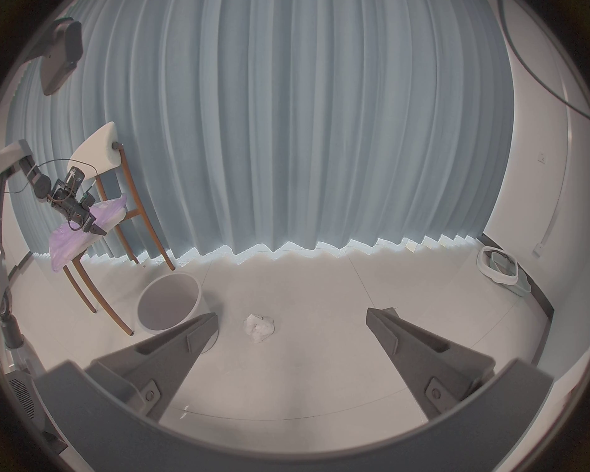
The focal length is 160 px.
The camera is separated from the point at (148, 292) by 39 cm.
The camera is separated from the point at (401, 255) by 83 cm.
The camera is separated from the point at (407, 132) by 55 cm.
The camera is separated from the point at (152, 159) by 54 cm.
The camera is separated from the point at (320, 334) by 52 cm.
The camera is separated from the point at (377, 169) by 66 cm.
